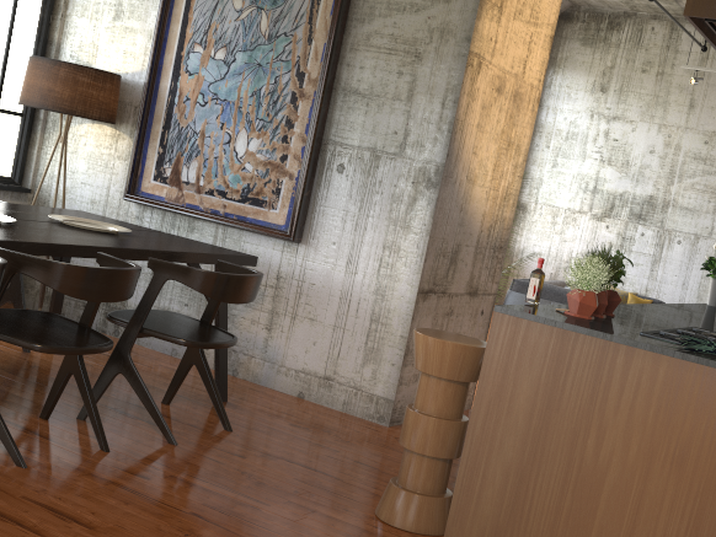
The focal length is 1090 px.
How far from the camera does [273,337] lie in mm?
8054

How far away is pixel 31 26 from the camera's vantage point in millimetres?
8973

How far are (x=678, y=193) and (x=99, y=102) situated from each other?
11.8m

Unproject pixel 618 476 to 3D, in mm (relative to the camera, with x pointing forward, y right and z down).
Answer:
(4184, 998, 798)

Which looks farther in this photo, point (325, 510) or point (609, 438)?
point (325, 510)

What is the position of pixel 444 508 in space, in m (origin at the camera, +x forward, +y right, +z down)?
(5.42, 0.43, 1.19)

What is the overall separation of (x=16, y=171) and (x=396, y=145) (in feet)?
11.5

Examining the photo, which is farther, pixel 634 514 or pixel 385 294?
pixel 385 294

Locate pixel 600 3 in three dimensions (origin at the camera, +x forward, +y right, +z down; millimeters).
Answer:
(17945, 3982, -4356)

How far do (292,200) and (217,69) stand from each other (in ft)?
4.04

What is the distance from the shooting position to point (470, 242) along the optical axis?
8.13m

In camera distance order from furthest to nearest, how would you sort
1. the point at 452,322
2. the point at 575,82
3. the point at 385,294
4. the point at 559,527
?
1. the point at 575,82
2. the point at 452,322
3. the point at 385,294
4. the point at 559,527

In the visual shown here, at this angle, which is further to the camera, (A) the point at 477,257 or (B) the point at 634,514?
(A) the point at 477,257

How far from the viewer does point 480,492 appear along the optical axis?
4.45 m

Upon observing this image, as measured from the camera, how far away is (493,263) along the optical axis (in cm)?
863

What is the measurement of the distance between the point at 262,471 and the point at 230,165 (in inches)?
119

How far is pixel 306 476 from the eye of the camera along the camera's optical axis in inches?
235

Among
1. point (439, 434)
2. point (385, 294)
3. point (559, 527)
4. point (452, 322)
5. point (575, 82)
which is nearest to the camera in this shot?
point (559, 527)

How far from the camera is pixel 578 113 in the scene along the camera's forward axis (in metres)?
18.5

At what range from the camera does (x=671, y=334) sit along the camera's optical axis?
15.5 feet

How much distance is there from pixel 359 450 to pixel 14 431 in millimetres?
2139

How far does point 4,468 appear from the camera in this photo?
16.5 feet

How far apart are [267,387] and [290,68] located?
2.36 meters
